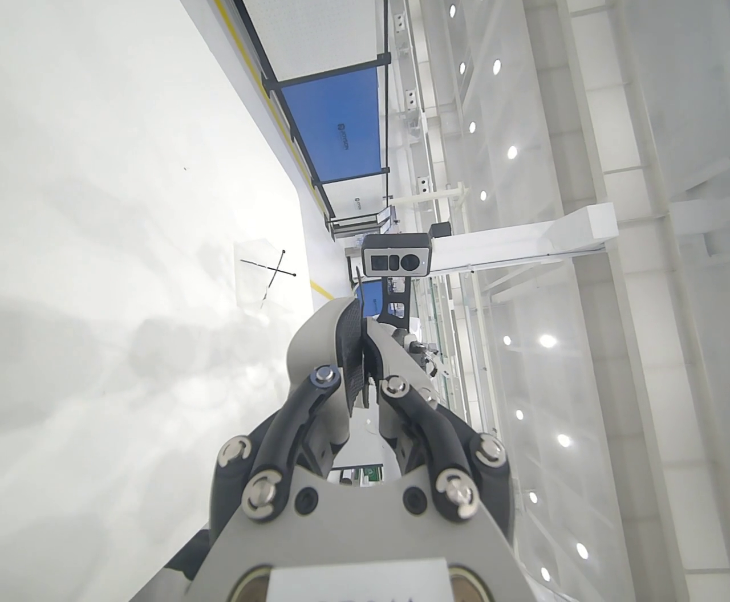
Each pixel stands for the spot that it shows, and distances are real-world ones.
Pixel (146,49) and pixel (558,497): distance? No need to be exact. 18 feet
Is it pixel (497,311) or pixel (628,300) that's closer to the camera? Pixel (628,300)
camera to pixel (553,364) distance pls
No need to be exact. 12 feet
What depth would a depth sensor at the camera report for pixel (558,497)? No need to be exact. 12 feet
